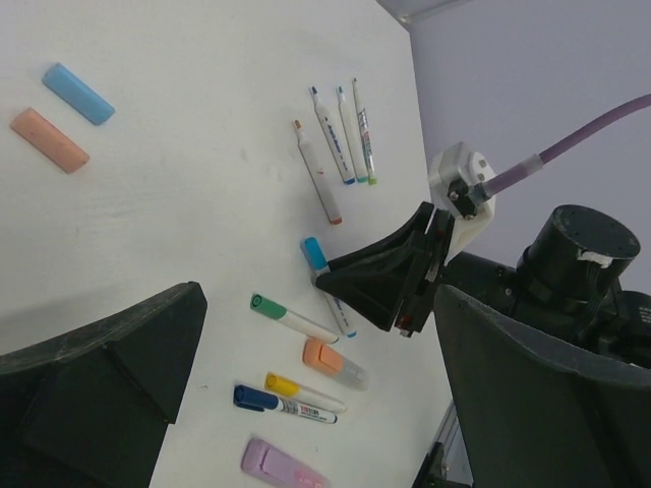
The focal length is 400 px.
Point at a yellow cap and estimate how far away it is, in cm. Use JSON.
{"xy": [283, 385], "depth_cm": 31.3}
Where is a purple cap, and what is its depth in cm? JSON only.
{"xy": [267, 458], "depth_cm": 27.9}
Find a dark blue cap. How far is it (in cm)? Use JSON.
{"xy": [254, 398], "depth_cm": 28.3}
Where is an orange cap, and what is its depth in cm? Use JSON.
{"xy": [323, 356], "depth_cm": 35.7}
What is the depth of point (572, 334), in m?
0.282
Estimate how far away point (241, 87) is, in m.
0.311
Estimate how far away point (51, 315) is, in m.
0.183
